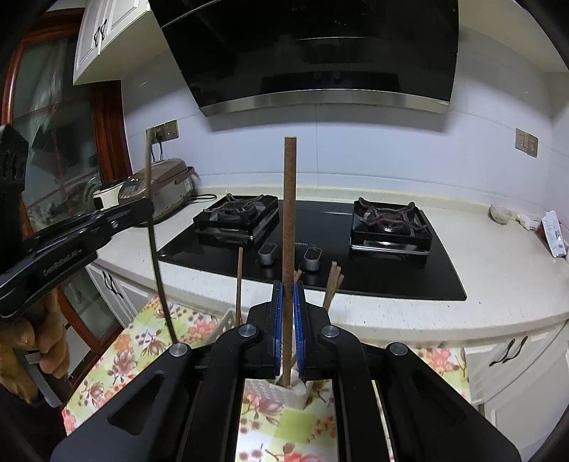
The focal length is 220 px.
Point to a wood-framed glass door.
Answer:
(53, 124)

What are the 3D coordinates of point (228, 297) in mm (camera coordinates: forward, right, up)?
(411, -114, -125)

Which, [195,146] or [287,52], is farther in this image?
[195,146]

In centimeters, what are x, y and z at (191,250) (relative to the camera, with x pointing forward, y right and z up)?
(56.6, -26.3, -4.3)

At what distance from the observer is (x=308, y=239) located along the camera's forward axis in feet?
1.899

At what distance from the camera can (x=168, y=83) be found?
786mm

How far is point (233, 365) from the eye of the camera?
62 millimetres

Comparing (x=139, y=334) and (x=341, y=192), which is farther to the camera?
(x=341, y=192)

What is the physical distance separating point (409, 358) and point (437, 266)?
0.476m

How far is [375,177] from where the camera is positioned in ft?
2.545

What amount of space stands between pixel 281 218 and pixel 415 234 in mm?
412

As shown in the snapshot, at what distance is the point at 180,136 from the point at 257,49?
0.626 metres

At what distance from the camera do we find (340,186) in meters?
0.837

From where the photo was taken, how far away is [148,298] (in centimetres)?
60.3

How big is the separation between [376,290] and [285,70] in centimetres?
66.4

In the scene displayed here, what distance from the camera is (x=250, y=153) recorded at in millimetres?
877

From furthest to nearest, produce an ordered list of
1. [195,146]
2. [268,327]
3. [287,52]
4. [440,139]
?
[195,146] → [440,139] → [287,52] → [268,327]

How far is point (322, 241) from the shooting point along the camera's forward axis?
0.562 meters
